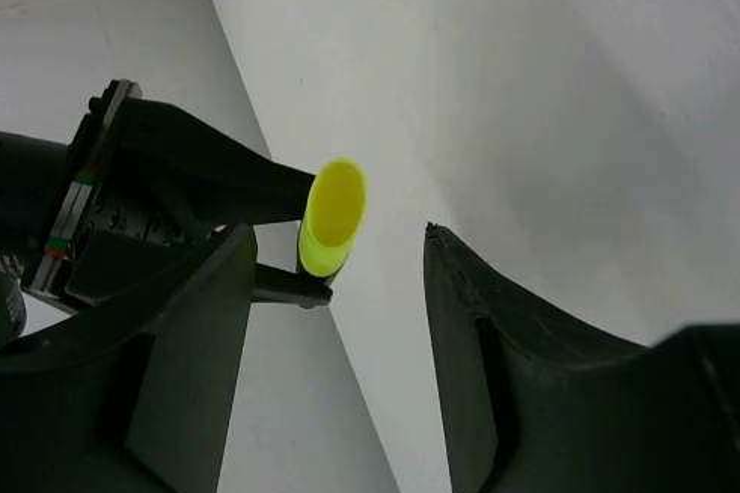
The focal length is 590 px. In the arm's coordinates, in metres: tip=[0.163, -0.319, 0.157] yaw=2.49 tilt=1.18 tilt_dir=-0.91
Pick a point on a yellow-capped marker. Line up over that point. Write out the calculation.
Yellow-capped marker: at (336, 193)
Going straight down, the gripper lands at: (736, 116)
Error right in the image ~ -0.014 m
Error up in the image ~ 0.002 m
Image right, in the arm's axes = (cos(yaw), sin(yaw)) = (cos(2.49), sin(2.49)) = (-0.795, 0.606)
Image up, in the arm's axes = (-sin(yaw), cos(yaw)) = (-0.606, -0.795)
Move = error right * image right + error up * image up = -0.014 * (-0.795, 0.606) + 0.002 * (-0.606, -0.795) = (0.010, -0.010) m
New position = tip + move = (0.163, -0.319) + (0.010, -0.010) = (0.173, -0.329) m
Length of the move = sqrt(0.010**2 + (-0.010)**2) = 0.014 m
Lined up already (within 0.02 m)? 0.014 < 0.02, so yes
